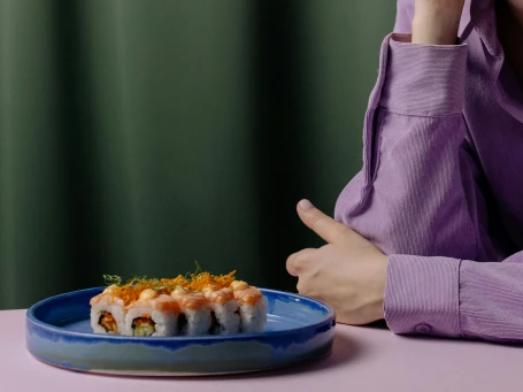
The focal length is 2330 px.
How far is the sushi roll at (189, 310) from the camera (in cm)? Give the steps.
Edges: (191, 292), (191, 336)
True span ≈ 3.4 cm
Apparent span = 336 - 292 = 44 px
Distance = focal length × true span / apparent span = 2330 × 3.4 / 44 = 180.0 cm
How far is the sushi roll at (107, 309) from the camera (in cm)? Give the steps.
Edges: (113, 284), (113, 334)
True span ≈ 3.9 cm
Apparent span = 334 - 284 = 50 px
Distance = focal length × true span / apparent span = 2330 × 3.9 / 50 = 181.7 cm
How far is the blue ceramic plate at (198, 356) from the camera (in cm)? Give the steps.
Edges: (25, 331), (334, 335)
True span ≈ 23.8 cm
Apparent span = √((334 - 25)² + (335 - 331)²) = 309 px
Distance = focal length × true span / apparent span = 2330 × 23.8 / 309 = 179.5 cm
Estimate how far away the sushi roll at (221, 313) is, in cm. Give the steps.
Edges: (218, 289), (231, 334)
True span ≈ 3.6 cm
Apparent span = √((231 - 218)² + (334 - 289)²) = 47 px
Distance = focal length × true span / apparent span = 2330 × 3.6 / 47 = 178.5 cm
